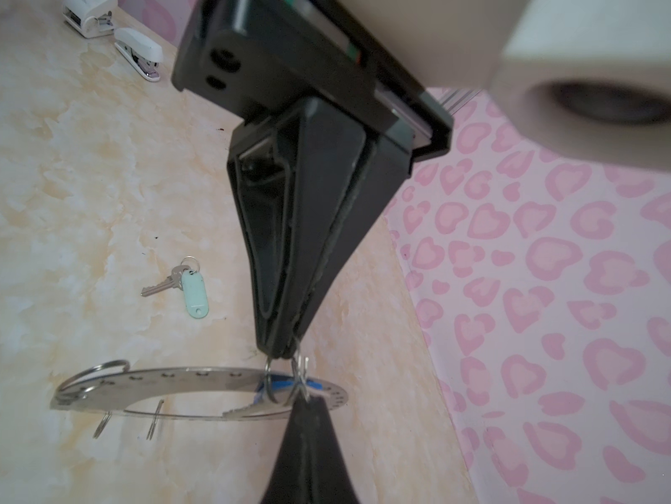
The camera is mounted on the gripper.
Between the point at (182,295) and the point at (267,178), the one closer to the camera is the point at (267,178).
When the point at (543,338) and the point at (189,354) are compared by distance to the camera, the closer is the point at (189,354).
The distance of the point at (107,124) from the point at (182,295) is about 20.0 centimeters.
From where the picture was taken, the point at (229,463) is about 22.8 centimeters away.
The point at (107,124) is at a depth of 28.7 centimeters.
